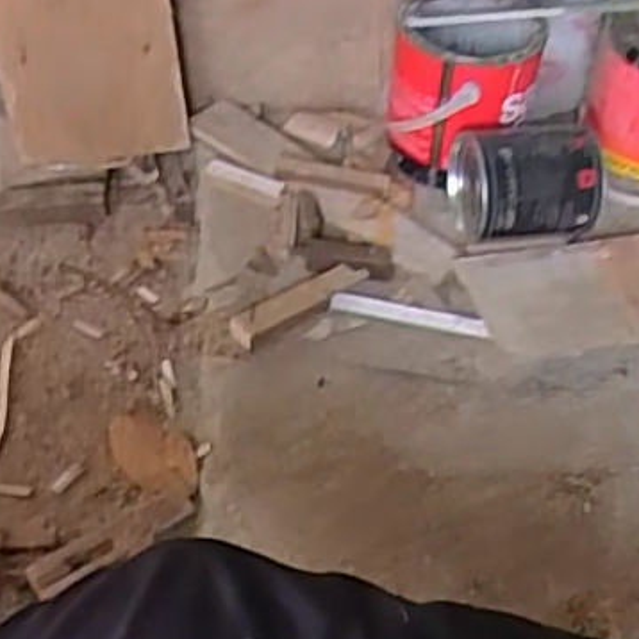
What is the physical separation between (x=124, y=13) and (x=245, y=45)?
175 mm

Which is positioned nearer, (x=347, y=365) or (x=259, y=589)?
(x=259, y=589)

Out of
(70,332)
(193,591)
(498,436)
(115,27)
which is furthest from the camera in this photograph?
(115,27)

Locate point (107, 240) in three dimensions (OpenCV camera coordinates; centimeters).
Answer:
(-21.9, -8.2, 107.0)

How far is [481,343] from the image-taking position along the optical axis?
92.7 centimetres

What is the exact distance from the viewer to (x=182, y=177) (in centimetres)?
111.0

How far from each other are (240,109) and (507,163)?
34.7cm

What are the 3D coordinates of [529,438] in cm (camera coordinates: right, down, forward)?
(18.1, 10.2, 86.2)

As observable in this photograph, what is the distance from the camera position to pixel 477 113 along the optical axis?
101.2 cm

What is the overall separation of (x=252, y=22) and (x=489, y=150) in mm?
358

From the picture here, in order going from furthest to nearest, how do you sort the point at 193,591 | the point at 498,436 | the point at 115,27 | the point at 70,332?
the point at 115,27, the point at 70,332, the point at 498,436, the point at 193,591

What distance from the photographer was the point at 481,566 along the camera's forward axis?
0.78 meters

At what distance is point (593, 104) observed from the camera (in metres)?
1.12

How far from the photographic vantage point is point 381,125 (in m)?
1.12

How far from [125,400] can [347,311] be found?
0.22 meters

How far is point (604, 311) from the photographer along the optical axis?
3.124ft

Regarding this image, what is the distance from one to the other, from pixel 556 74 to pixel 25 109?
1.978ft

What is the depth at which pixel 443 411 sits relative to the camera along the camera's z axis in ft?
2.88

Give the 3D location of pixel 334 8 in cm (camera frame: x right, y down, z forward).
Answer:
(1.7, -34.0, 113.2)

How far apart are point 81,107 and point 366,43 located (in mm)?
324

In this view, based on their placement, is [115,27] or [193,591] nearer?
[193,591]

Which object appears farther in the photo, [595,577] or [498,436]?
[498,436]

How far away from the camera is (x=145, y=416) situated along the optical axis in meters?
0.90
